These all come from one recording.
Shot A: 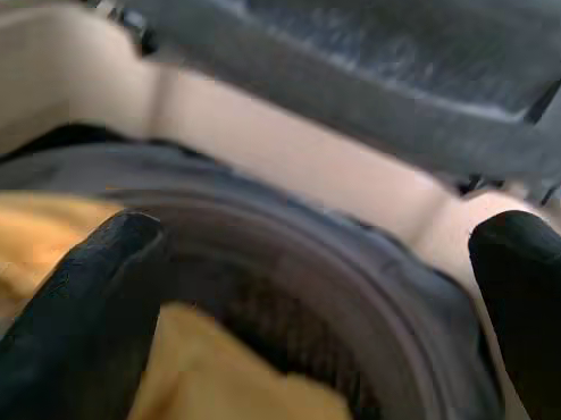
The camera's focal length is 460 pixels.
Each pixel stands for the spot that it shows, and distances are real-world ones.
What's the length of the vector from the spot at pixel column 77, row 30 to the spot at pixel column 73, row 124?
around 78 millimetres

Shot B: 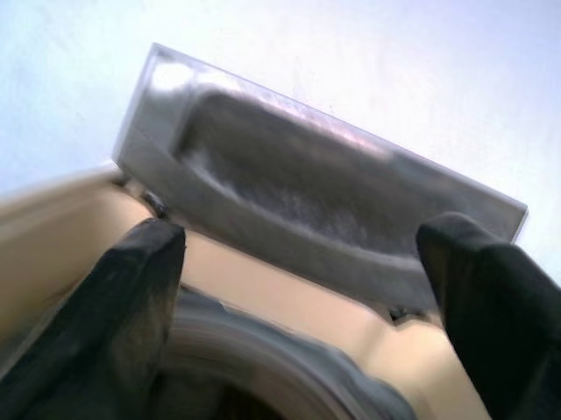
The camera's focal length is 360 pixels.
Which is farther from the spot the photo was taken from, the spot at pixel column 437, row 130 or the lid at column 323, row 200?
the spot at pixel column 437, row 130

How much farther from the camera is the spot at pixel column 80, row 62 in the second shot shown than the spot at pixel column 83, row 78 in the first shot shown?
142 millimetres

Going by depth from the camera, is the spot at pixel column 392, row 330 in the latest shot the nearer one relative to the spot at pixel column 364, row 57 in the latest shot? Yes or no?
yes

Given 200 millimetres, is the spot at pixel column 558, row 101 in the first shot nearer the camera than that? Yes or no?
no

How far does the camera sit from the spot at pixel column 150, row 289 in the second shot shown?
around 70 millimetres

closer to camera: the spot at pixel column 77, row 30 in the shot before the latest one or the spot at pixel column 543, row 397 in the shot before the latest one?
the spot at pixel column 543, row 397 in the shot before the latest one

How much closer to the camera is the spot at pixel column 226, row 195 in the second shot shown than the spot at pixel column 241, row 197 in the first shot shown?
61 millimetres

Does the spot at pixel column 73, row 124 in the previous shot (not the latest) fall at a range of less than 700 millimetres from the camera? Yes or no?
yes

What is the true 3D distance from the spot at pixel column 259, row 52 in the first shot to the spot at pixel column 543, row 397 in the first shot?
around 327 millimetres

